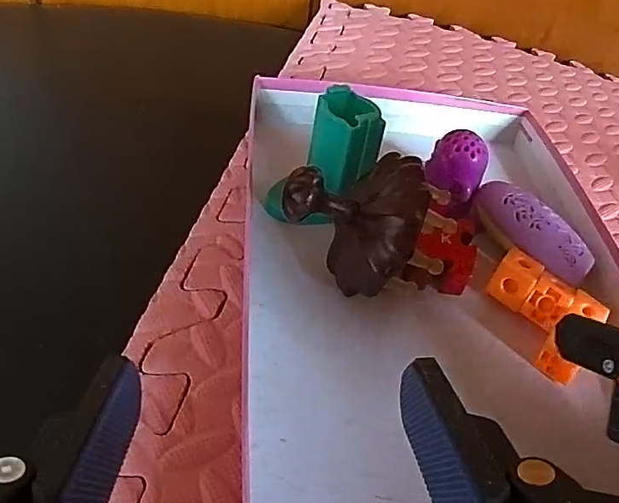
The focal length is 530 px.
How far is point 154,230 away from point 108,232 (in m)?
0.026

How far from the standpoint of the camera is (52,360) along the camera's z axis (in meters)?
0.208

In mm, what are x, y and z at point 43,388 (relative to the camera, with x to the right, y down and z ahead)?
(-111, 59, 197)

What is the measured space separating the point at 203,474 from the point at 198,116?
260mm

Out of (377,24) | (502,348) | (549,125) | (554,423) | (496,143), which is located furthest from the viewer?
(377,24)

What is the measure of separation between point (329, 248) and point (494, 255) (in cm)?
9.3

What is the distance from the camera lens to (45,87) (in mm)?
392

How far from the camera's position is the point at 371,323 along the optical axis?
227 millimetres

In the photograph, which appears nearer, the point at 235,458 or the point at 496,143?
the point at 235,458

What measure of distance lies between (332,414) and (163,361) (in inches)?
2.75

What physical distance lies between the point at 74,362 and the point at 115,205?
10.8 centimetres

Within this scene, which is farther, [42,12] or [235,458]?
[42,12]

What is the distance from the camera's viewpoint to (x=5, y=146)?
329 millimetres

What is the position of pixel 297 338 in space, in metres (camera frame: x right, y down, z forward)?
(-0.005, 0.036, 0.216)

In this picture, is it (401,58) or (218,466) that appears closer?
(218,466)

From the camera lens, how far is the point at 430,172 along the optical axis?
27.1cm

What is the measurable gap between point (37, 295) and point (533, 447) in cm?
23.7

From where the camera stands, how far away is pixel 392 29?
0.467 m

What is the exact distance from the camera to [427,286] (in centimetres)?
24.3

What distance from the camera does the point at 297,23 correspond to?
1.781ft

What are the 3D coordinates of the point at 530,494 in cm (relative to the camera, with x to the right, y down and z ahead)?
(3.5, 3.8, 7.0)

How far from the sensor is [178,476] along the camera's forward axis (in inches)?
6.71

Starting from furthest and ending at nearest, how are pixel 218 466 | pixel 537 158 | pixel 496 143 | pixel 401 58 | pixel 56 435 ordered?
pixel 401 58
pixel 496 143
pixel 537 158
pixel 218 466
pixel 56 435
